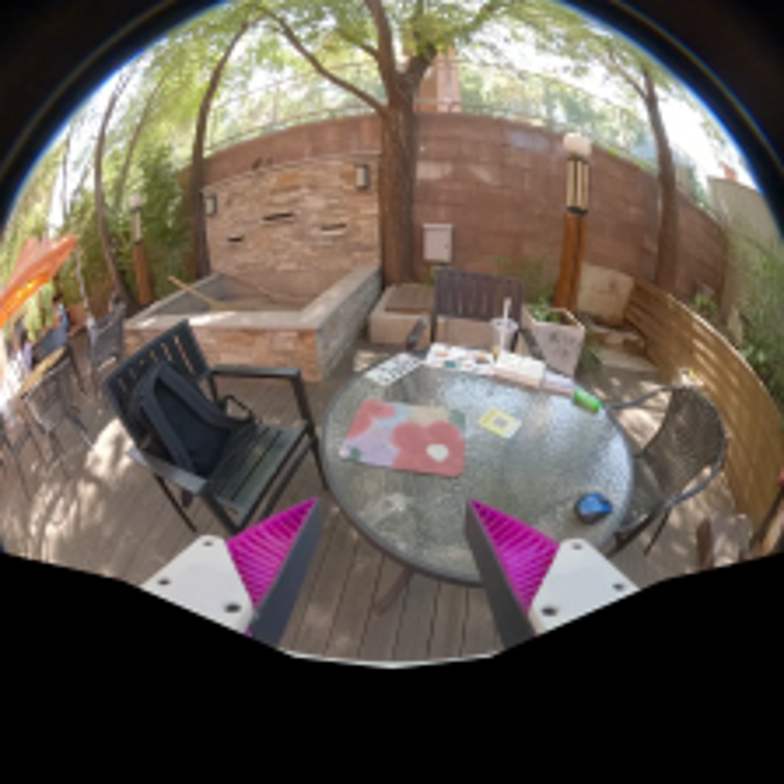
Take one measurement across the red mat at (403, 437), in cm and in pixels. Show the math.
Physical size ~ 26.6 cm
Edge pixels: (346, 431), (465, 444)
Size in the image = sqrt((465 - 346)**2 + (444 - 431)**2) = 120 px
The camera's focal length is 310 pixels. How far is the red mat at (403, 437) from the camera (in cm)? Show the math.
Distance from the camera = focal length * physical size / size in the image = 310 * 26.6 / 120 = 68.7 cm
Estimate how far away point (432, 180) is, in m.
2.865
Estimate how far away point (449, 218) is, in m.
3.112
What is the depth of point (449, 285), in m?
1.517
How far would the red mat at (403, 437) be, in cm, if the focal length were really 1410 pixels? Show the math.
Distance from the camera = focal length * physical size / size in the image = 1410 * 26.6 / 120 = 312.6 cm
